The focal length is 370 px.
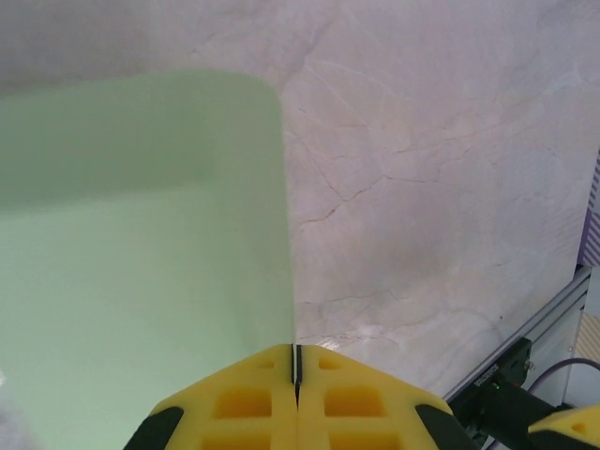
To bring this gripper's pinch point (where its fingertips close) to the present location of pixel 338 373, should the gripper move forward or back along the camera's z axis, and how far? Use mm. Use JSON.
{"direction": "back", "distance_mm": 20}

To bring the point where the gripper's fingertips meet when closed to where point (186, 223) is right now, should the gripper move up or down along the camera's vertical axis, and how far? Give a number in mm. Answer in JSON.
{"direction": "up", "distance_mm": 36}

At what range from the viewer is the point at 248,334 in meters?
0.203

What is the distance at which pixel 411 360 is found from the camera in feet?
1.033

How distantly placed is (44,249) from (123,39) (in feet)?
0.272

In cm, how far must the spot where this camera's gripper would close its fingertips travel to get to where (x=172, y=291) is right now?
9.6

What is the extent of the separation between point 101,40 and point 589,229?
2.086 ft

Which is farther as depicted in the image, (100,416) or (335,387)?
(100,416)

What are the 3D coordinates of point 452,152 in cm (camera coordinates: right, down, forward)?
(11.8, -5.5, 27.4)

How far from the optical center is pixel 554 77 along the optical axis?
13.53 inches

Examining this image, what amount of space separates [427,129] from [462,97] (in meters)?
0.044

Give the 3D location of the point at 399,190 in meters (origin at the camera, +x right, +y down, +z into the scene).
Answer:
(0.071, -0.024, 0.249)

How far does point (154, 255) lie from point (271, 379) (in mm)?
107

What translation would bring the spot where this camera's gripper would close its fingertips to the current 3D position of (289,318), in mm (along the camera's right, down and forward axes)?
(-4, 19, 125)

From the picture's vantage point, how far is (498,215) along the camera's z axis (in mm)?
344

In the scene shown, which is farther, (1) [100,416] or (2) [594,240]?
(2) [594,240]

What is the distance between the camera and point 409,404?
0.062m

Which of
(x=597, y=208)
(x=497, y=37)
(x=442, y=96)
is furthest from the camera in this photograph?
(x=597, y=208)

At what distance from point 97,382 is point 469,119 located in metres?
0.290

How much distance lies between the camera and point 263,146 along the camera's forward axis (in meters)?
0.180

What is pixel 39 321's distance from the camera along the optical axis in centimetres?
14.1

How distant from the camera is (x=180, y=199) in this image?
0.162 metres

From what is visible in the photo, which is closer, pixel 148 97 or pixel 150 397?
pixel 148 97

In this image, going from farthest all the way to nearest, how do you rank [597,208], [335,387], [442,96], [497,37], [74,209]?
[597,208], [497,37], [442,96], [74,209], [335,387]

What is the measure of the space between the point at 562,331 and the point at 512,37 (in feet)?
1.583

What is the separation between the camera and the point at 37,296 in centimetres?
13.8

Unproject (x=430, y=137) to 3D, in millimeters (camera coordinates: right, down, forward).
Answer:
(95, -62, 255)
